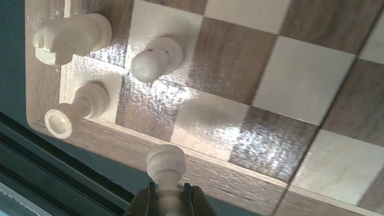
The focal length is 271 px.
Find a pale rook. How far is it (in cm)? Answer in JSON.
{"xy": [74, 113], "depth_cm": 11.1}
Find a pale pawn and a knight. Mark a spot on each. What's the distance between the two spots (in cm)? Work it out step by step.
Pale pawn: at (165, 178), depth ≈ 9.1 cm
Knight: at (70, 37), depth ≈ 9.5 cm
Offset across the image ≈ 5.9 cm
Depth offset = 9.5 - 9.1 = 0.4 cm
Straight-line distance = √(offset across the image² + depth offset²) = √(5.9² + 0.4²) = 5.9 cm
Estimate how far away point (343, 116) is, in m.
0.106
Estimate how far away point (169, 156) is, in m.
0.097
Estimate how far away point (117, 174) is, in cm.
18.4
